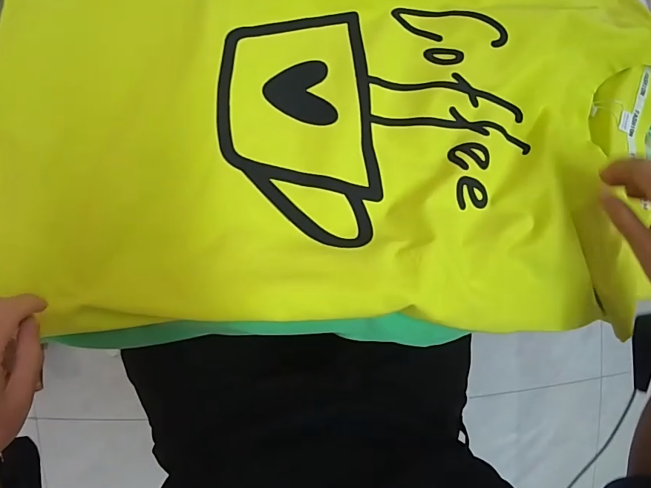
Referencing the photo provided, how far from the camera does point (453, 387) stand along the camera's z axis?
52.2 centimetres

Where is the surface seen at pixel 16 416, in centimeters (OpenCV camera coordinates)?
(-19.0, 10.2, 22.1)

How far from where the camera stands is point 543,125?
0.375 m

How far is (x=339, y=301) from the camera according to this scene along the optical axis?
31.0cm

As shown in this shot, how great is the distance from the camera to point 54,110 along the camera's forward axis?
0.308m

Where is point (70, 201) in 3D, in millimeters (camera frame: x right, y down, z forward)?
(-187, -37, 302)

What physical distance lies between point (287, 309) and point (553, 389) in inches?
43.87

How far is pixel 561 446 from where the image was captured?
1.120 m

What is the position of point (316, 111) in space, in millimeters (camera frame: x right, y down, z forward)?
(-6, -106, 355)

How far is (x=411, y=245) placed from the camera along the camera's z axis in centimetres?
32.9

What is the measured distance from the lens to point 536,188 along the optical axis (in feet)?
1.160

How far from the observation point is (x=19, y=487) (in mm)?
248

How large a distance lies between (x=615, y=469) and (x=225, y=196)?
43.3cm

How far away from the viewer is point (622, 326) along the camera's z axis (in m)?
0.368
